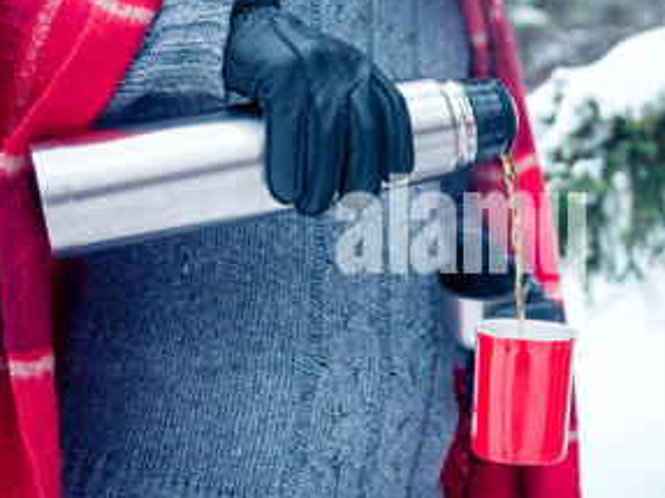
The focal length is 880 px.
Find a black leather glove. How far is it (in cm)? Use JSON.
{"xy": [316, 105], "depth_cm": 52.0}
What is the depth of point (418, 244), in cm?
72.1
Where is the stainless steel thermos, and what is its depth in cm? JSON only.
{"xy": [228, 167], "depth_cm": 53.2}
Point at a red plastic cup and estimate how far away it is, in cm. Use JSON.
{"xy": [522, 392], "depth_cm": 63.6}
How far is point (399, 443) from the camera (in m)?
0.684
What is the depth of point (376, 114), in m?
0.538
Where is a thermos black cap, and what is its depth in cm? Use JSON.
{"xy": [492, 116], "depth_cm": 59.5}
